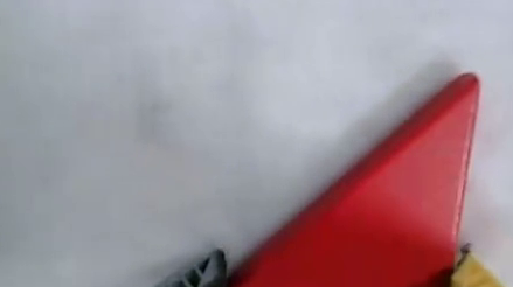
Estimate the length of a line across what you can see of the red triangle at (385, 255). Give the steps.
Real size ≈ 3.8 cm
Edges: (272, 238), (451, 266)
Size in the image = √((451 − 272)² + (266 − 238)²) = 181 px
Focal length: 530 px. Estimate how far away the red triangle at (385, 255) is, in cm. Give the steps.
Distance from the camera = focal length × real size ÷ size in the image = 530 × 3.8 ÷ 181 = 11.1 cm
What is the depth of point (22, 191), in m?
0.115
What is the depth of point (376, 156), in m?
0.108
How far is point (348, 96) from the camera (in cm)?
10.7
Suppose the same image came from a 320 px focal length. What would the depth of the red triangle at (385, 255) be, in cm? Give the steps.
Distance from the camera = focal length × real size ÷ size in the image = 320 × 3.8 ÷ 181 = 6.7 cm
